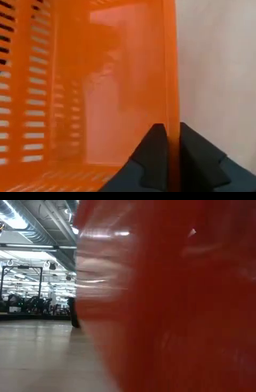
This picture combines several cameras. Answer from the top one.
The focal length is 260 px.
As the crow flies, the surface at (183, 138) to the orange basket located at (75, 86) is 111 mm.
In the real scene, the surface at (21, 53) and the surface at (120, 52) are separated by 62 mm, point to point.
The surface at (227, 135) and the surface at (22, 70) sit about 133 mm from each other.
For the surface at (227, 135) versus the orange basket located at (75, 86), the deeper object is the orange basket located at (75, 86).
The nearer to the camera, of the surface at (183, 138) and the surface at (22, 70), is the surface at (183, 138).
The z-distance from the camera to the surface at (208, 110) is 165 mm.
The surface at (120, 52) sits 178 mm from the camera.
